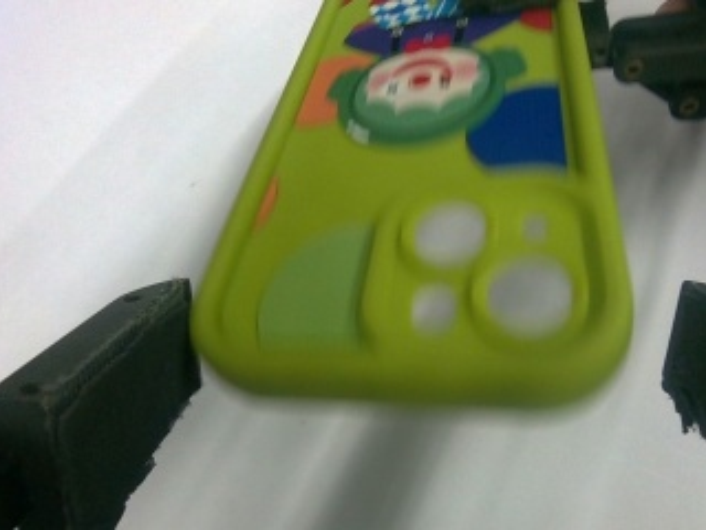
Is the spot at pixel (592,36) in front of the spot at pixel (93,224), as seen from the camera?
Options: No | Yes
Yes
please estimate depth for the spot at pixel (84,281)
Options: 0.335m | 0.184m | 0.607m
0.184m
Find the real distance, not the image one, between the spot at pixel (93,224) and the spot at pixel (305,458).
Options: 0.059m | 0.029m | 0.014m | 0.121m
0.121m
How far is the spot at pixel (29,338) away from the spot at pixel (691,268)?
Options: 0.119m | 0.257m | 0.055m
0.257m
